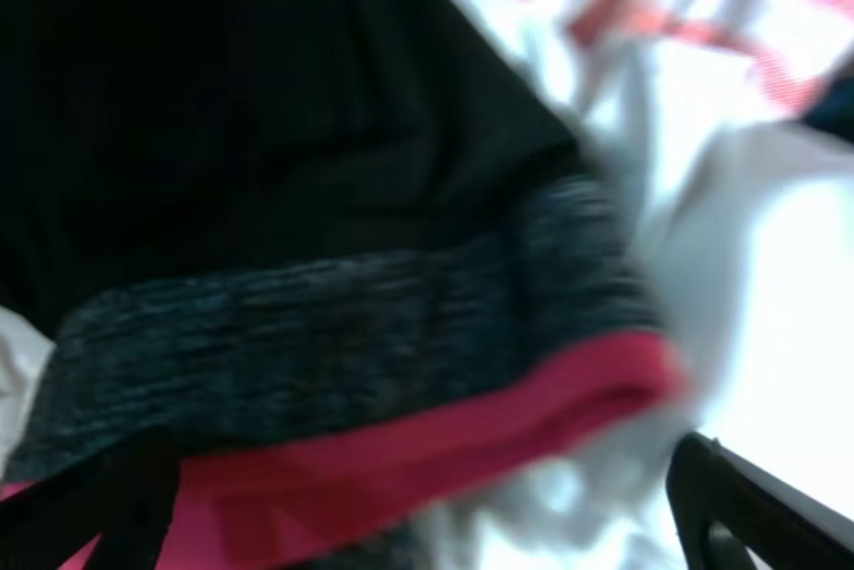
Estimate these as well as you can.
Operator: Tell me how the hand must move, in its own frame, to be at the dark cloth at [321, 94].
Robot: Should be 1.2 inches to the left, 2.3 inches up and 3.2 inches forward.
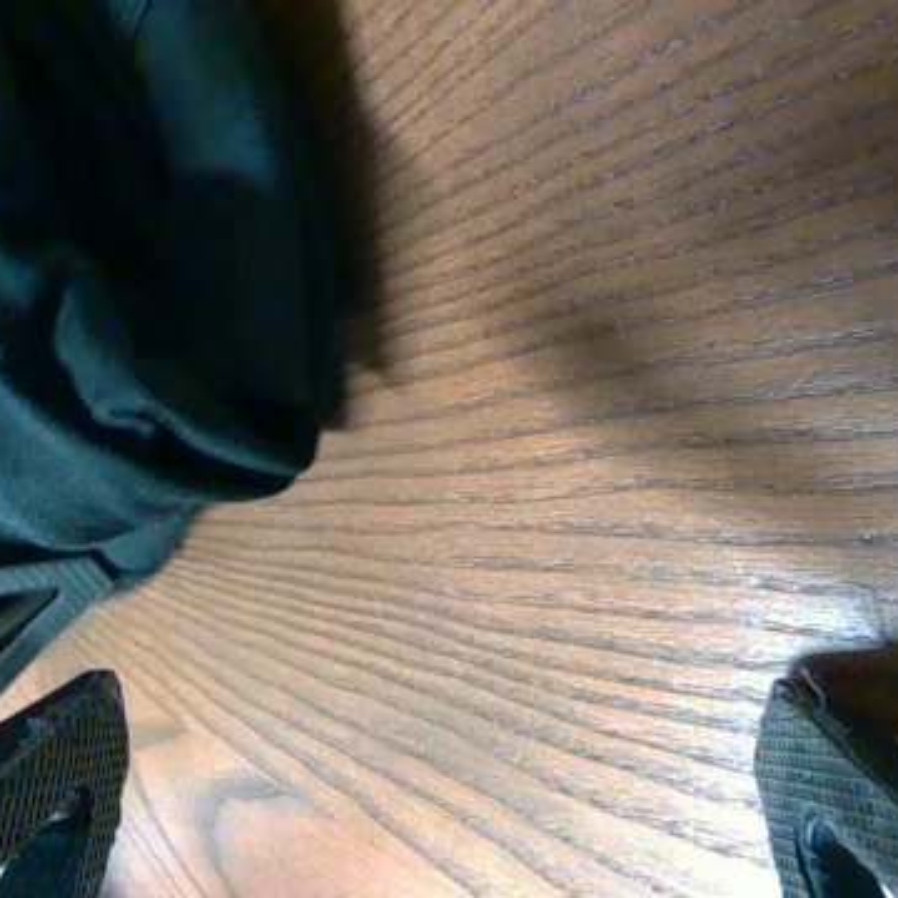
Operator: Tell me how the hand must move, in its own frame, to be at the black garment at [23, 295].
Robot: Should be 2.8 inches to the left, 1.5 inches up and 2.4 inches forward.
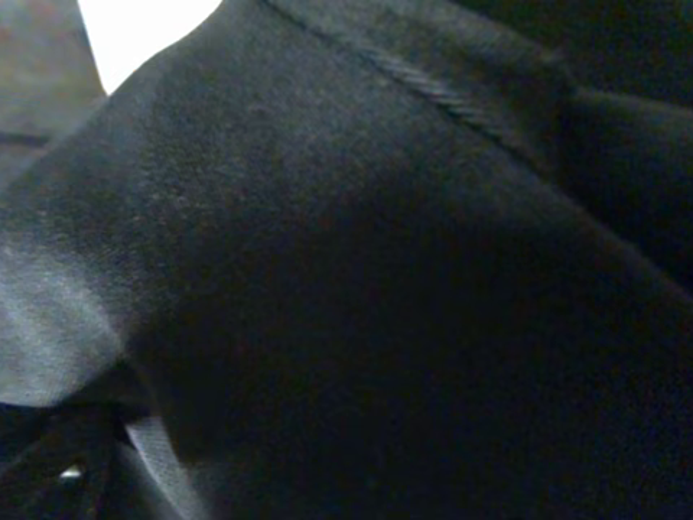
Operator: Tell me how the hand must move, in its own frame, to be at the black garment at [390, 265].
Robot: Should be 0.5 inches to the right, 1.4 inches up and 0.1 inches forward.
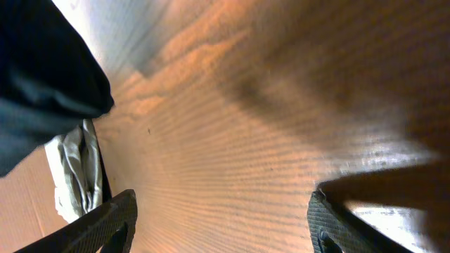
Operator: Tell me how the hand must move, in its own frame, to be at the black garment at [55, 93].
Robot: Should be 3.8 inches to the left, 1.3 inches up and 2.0 inches forward.
